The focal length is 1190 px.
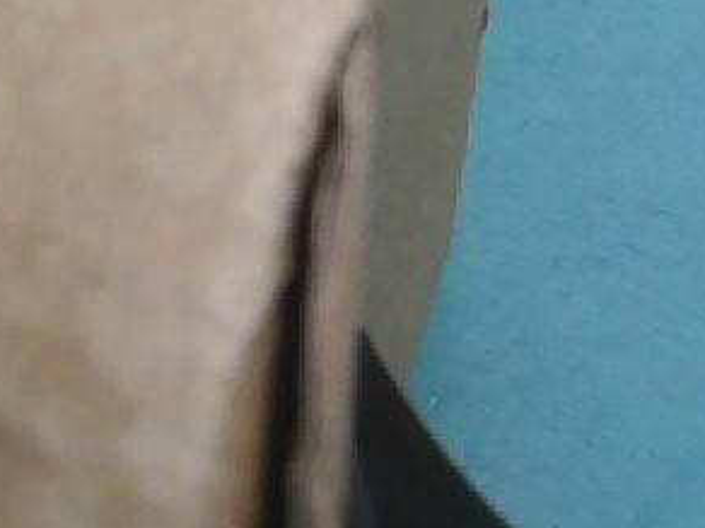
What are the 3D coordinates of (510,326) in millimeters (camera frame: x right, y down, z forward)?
(31, 12, 245)

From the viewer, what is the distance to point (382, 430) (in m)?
0.099

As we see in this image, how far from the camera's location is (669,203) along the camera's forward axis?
253 millimetres

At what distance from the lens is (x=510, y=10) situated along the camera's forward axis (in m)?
0.267

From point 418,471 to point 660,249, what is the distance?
16.8cm

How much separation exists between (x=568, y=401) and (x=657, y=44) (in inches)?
3.23

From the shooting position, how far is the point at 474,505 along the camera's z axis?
90 millimetres

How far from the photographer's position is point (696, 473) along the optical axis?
237mm

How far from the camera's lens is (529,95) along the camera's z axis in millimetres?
260

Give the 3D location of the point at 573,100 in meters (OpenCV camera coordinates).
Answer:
(0.048, -0.036, 0.260)

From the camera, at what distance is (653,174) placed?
25.5 centimetres

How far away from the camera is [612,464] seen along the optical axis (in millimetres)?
238

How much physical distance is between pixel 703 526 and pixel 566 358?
0.037m

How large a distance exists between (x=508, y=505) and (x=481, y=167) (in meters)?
0.068

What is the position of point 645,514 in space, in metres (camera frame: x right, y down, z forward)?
(0.053, 0.045, 0.235)

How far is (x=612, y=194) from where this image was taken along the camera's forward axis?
10.00 inches
